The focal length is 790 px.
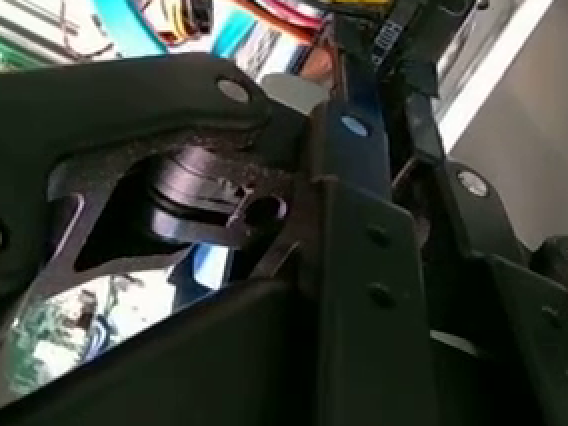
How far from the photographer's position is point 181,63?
11.0 cm

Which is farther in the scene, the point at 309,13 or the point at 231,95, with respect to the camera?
the point at 309,13

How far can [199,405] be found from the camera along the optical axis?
7.2 cm

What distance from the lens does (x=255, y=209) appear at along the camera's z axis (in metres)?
0.115

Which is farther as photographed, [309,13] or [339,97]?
[309,13]

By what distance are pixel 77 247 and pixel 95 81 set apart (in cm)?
2.1

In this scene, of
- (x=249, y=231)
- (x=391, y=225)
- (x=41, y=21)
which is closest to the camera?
(x=391, y=225)

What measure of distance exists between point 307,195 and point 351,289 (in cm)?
2.1

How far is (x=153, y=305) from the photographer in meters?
0.372

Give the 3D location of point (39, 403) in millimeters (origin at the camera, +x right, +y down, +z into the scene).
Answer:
(-20, 15, 67)

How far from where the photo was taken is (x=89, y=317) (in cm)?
37.6

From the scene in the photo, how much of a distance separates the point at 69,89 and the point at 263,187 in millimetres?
31

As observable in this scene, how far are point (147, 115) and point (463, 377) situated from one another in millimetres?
48

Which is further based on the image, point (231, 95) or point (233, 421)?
point (231, 95)

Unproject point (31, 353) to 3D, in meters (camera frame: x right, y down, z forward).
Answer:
(-0.119, 0.065, 0.387)

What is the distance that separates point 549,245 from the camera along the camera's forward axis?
12.3 centimetres

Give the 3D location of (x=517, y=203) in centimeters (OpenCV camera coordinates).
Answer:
(7.6, -0.3, 25.5)

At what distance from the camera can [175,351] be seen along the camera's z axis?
0.251ft

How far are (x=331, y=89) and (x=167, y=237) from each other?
0.134 feet

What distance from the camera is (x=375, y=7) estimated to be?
157 millimetres

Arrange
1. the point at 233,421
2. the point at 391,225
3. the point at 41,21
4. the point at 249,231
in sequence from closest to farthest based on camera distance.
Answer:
the point at 233,421 → the point at 391,225 → the point at 249,231 → the point at 41,21

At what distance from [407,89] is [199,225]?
56 mm

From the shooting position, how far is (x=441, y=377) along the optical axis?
8.8 cm
